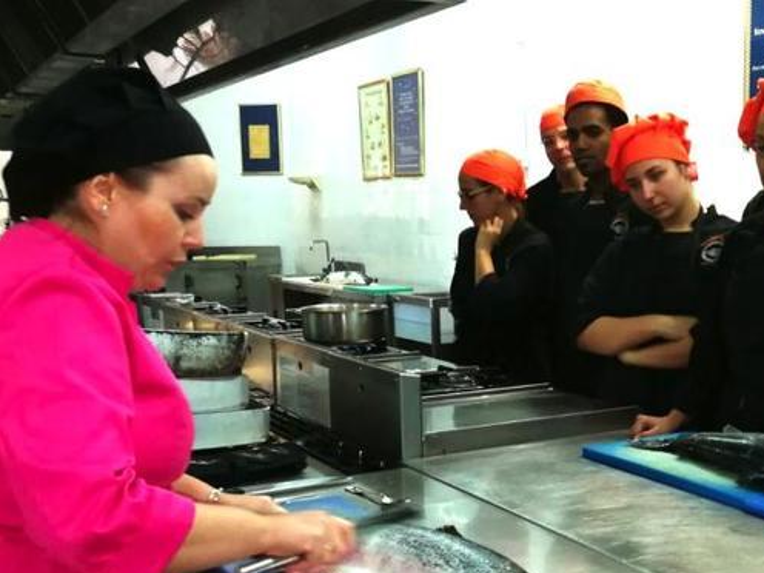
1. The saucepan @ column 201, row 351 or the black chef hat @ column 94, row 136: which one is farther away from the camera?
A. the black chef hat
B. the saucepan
B
